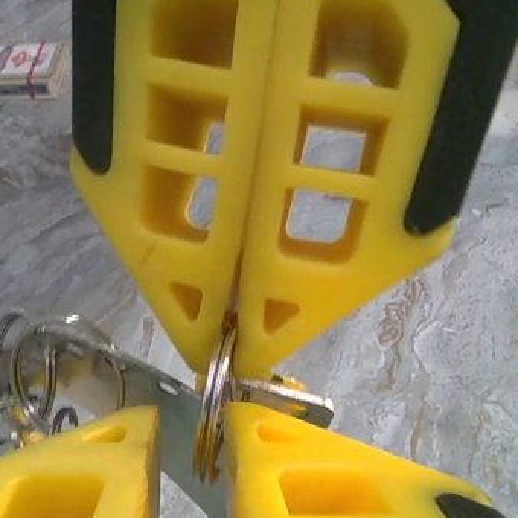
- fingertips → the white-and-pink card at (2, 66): 16.7 inches
